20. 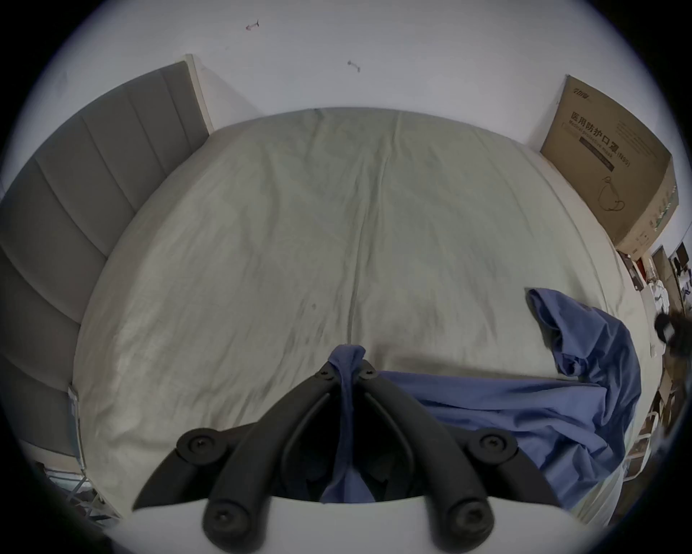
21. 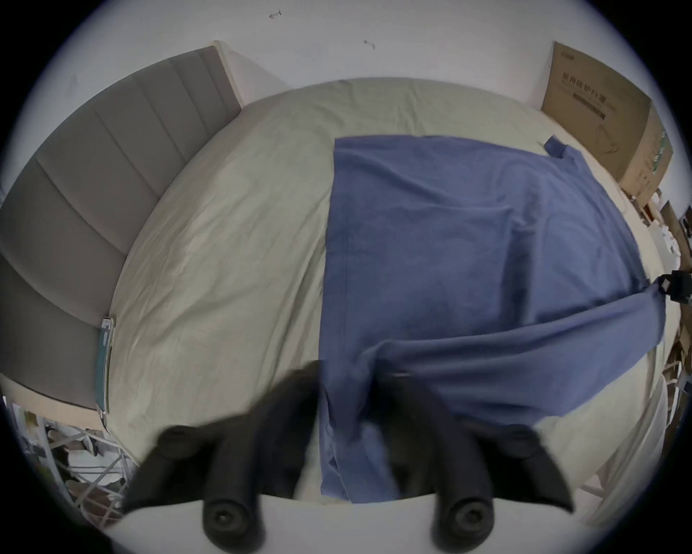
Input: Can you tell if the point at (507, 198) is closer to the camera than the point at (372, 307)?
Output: Nope
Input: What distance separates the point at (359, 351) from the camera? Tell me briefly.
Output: The depth is 13.5 centimeters.
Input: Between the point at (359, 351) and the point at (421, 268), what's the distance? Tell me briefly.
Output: It comes to 8.2 centimeters.
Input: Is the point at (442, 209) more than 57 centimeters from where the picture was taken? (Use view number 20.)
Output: Nope
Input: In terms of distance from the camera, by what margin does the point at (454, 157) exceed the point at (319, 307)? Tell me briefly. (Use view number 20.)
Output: Close to 16.7 centimeters.
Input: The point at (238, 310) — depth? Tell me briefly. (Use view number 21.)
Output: I'd estimate 16.3 centimeters.
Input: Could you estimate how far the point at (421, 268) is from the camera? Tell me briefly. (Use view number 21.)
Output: 15.9 centimeters, roughly.
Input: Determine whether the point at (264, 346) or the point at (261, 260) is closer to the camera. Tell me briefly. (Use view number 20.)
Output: The point at (264, 346) is in front.
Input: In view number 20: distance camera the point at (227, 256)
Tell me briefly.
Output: I'd estimate 22.3 centimeters.
